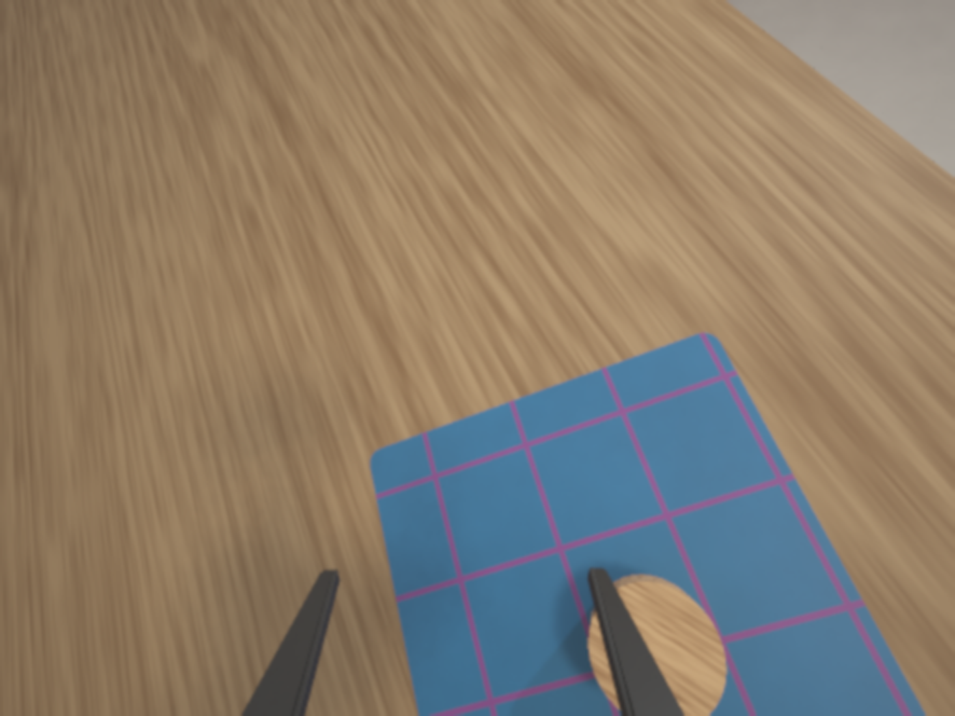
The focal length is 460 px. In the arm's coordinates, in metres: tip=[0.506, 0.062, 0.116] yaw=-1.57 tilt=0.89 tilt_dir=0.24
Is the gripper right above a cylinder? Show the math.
Cylinder: at (670, 642)
Going straight down, the gripper lands at: (536, 543)
Error right in the picture ≈ 0.055 m
Error up in the picture ≈ -0.034 m
Picture right, in the arm's axes = (cos(yaw), sin(yaw)) = (cos(-1.57), sin(-1.57)) = (0.001, -1.000)
Picture up, in the arm's axes = (-sin(yaw), cos(yaw)) = (1.000, 0.001)
Move = error right * picture right + error up * picture up = 0.055 * (0.001, -1.000) + (-0.034) * (1.000, 0.001) = (-0.034, -0.055) m
New position = tip + move = (0.506, 0.062) + (-0.034, -0.055) = (0.472, 0.007) m
Length of the move = sqrt((-0.034)^2 + (-0.055)^2) = 0.065 m
Lined up (within 0.02 m)? 0.065 >= 0.02, so no
